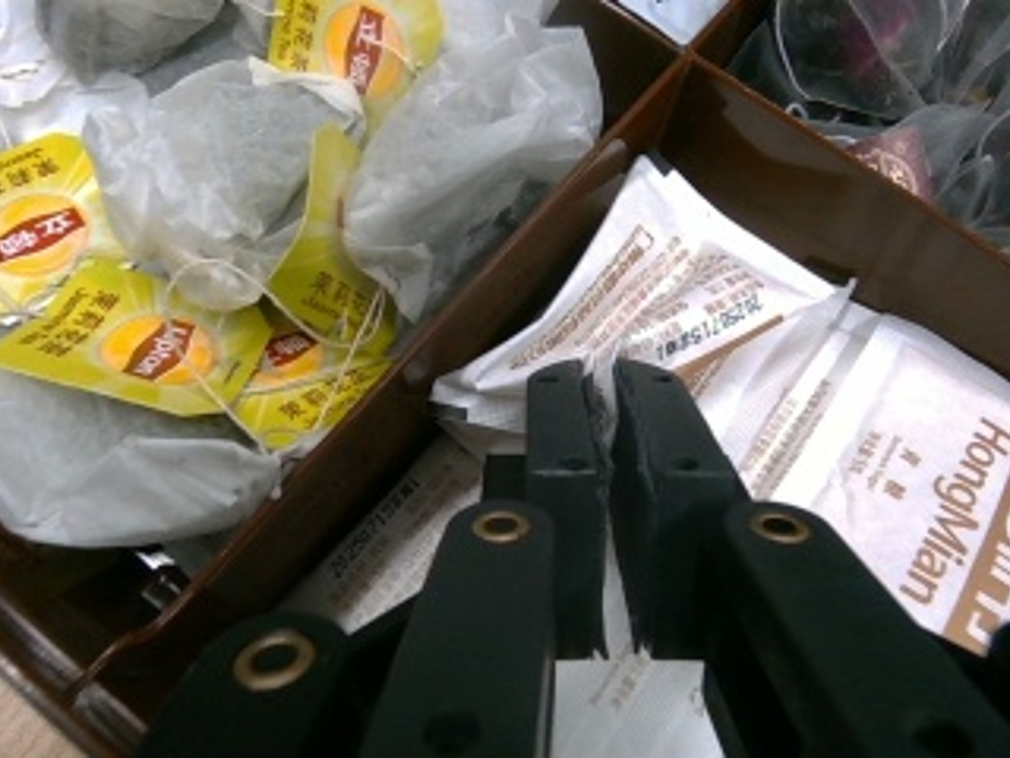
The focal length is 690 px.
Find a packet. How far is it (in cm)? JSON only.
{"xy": [124, 342], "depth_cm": 10.3}
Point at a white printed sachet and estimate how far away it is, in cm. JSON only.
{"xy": [980, 497], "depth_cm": 10.9}
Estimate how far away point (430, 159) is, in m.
0.103
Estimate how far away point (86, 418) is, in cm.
9.5
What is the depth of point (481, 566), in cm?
6.5
